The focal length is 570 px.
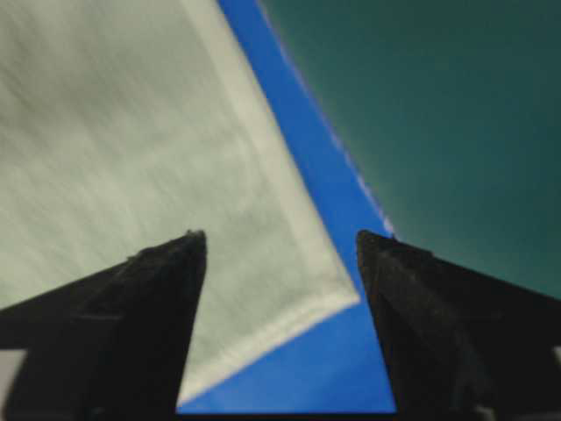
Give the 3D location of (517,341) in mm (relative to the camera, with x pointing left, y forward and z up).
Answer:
(-34, 82, -18)

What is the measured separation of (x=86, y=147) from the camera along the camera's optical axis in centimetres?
32.7

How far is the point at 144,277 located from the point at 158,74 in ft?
0.853

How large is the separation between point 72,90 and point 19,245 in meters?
0.092

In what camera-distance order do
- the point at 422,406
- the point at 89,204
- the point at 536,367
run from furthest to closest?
the point at 89,204, the point at 422,406, the point at 536,367

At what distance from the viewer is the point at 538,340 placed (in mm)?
82

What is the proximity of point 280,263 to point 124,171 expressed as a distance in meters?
0.109

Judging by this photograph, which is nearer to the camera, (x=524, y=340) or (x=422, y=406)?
(x=524, y=340)

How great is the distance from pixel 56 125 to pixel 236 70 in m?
0.111

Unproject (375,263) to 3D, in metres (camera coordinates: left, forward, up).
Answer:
(-0.024, 0.136, -0.011)

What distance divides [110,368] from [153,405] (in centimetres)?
3.9

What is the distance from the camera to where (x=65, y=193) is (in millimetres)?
323

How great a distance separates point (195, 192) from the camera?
34.7 centimetres

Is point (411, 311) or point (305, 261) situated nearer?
point (411, 311)

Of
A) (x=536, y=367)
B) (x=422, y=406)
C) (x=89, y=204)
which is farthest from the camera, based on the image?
(x=89, y=204)

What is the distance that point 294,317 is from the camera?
35.8 centimetres

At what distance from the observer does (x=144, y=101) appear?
0.338 meters

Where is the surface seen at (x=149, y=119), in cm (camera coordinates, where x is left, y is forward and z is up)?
(7.6, 33.8, 5.9)

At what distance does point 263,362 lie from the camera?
351mm

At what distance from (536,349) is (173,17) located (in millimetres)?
314

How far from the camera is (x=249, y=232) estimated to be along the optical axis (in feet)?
1.161

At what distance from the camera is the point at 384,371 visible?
370 millimetres

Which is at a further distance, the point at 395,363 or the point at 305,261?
the point at 305,261
